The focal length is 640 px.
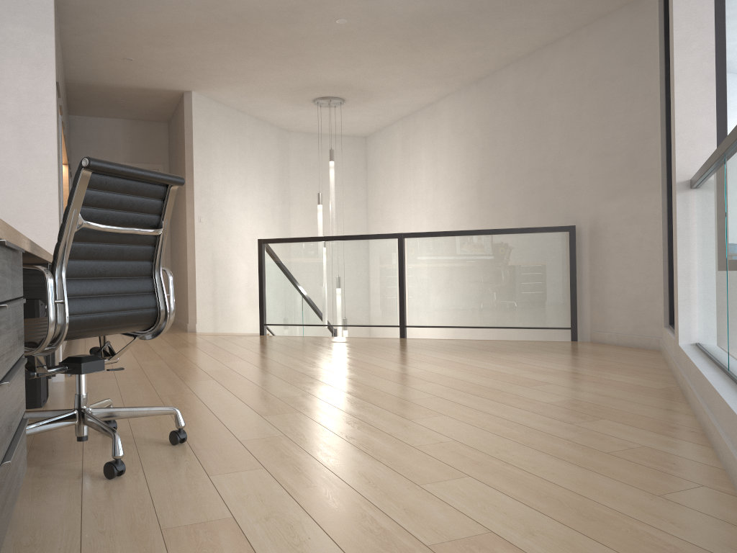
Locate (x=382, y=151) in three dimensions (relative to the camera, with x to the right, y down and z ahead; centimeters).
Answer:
(20, -180, 921)

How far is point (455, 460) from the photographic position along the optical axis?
2.11 metres

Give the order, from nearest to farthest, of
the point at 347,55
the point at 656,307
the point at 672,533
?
1. the point at 672,533
2. the point at 656,307
3. the point at 347,55

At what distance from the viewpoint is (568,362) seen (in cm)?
428

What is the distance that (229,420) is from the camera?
9.02ft

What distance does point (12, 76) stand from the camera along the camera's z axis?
380 cm

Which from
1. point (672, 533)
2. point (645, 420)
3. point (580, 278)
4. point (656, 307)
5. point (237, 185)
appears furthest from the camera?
point (237, 185)

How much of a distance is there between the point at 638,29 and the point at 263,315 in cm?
428

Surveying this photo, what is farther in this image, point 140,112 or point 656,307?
point 140,112

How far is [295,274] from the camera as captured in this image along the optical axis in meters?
6.50

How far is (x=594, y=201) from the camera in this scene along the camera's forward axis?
5403mm

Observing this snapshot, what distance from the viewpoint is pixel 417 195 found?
8.26 meters

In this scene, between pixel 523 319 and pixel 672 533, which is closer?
pixel 672 533

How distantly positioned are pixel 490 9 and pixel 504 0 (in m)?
0.19

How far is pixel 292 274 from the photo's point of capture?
652cm

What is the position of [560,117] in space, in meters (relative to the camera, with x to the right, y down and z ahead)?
(1.73, -1.44, 5.76)

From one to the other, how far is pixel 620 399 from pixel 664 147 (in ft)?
7.64

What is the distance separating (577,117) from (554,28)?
2.56ft

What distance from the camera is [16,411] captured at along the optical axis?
149cm

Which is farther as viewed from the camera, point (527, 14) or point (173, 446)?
point (527, 14)

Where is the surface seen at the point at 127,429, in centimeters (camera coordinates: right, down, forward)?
(-99, 63, 263)

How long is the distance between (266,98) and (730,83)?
5185mm

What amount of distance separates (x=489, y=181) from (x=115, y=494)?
560 centimetres
